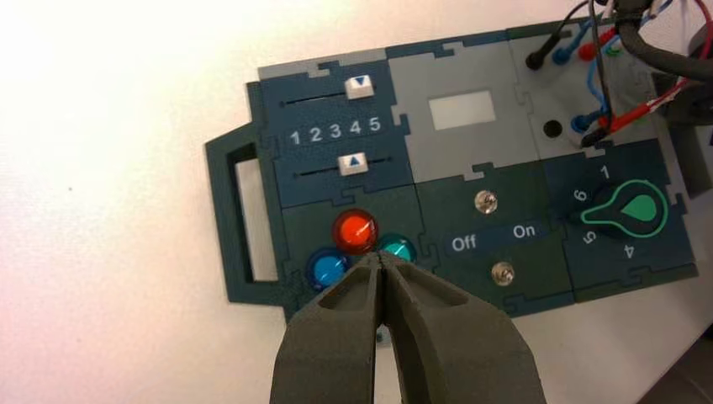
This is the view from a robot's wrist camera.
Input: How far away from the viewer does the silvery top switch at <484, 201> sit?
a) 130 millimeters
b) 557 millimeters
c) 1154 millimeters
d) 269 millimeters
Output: d
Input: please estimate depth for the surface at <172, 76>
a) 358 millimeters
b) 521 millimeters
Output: a
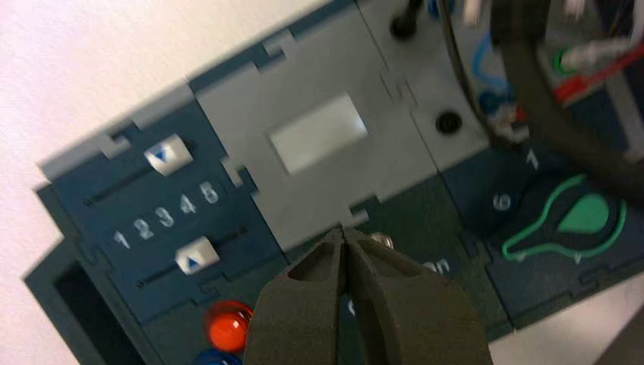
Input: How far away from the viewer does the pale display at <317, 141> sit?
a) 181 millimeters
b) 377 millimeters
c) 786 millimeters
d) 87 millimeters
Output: a
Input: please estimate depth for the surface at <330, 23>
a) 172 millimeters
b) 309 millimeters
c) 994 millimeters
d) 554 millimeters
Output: a
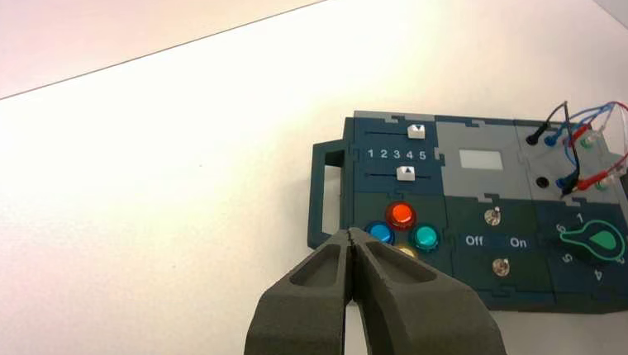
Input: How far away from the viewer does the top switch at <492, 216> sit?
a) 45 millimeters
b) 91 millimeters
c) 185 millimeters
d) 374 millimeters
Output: d
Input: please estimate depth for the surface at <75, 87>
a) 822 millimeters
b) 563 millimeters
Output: b
